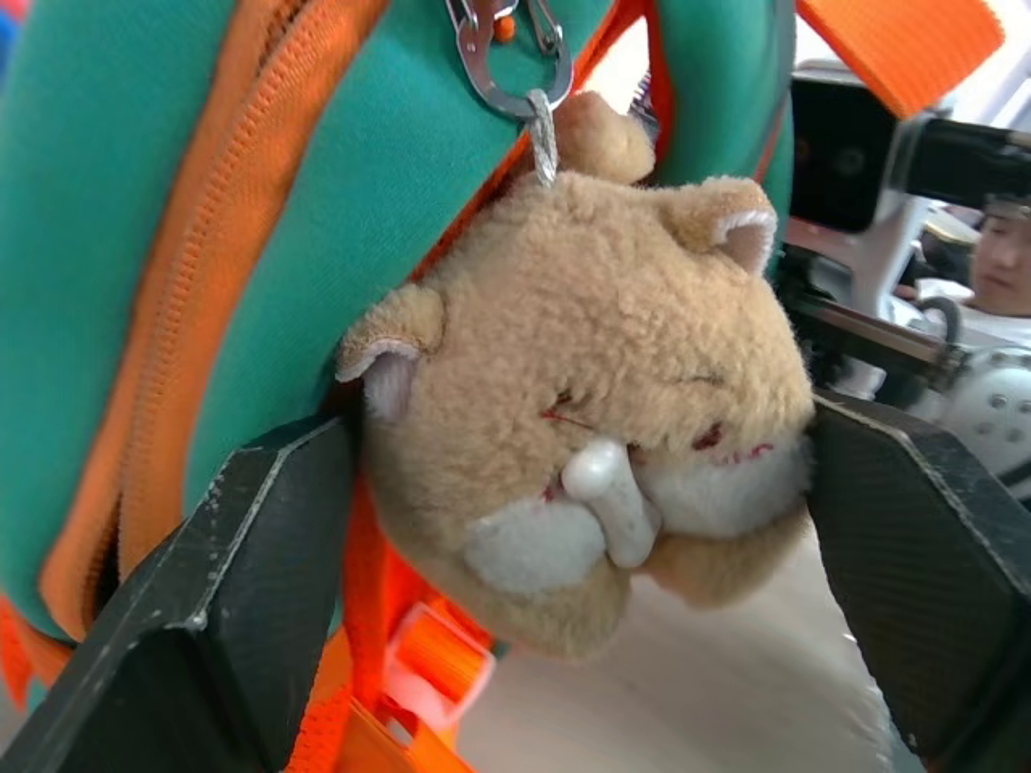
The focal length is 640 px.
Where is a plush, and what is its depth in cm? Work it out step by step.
Location: (604, 403)
Opposite edges: (436, 587), (775, 216)
Span in the image = √((775 - 436)² + (587 - 216)²) = 503 px
Actual span ≈ 7.5 cm
Distance from the camera = focal length · actual span / span in the image = 640 · 7.5 / 503 = 9.5 cm
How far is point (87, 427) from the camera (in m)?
0.088
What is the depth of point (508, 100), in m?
0.083
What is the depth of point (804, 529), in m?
0.099
